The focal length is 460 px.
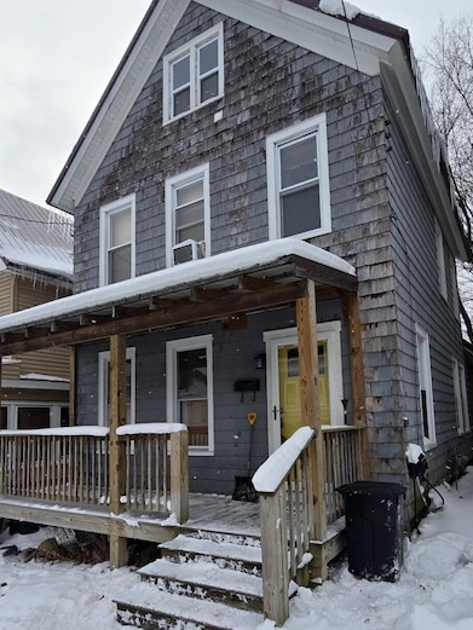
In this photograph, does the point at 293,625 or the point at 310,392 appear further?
the point at 310,392

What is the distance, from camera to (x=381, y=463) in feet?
17.4

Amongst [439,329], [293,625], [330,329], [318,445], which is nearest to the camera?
[293,625]

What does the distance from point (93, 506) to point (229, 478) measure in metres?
1.91

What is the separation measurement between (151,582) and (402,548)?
2.47m

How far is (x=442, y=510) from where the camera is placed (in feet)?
19.6

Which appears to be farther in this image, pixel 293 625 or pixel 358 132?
pixel 358 132

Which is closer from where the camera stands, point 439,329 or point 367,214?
point 367,214

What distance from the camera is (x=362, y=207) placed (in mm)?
6170

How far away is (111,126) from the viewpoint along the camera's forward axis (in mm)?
9662

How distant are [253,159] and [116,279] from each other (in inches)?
136

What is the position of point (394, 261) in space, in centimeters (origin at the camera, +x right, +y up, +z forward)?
(204, 65, 591)

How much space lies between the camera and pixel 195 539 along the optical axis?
4691 millimetres

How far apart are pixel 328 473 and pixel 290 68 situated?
590 cm

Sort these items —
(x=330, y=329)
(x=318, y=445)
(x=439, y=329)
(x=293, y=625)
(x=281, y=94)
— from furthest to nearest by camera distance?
(x=439, y=329) → (x=281, y=94) → (x=330, y=329) → (x=318, y=445) → (x=293, y=625)

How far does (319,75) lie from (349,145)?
4.11 ft

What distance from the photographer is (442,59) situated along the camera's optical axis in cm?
1835

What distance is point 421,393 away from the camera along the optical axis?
6.72 metres

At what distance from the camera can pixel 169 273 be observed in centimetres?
540

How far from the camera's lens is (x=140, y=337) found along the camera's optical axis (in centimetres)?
823

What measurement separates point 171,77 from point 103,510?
7.53 m

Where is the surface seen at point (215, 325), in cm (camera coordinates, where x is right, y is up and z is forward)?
(-29, -21, 726)

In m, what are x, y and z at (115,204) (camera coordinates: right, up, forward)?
(-2.23, 1.99, 9.24)
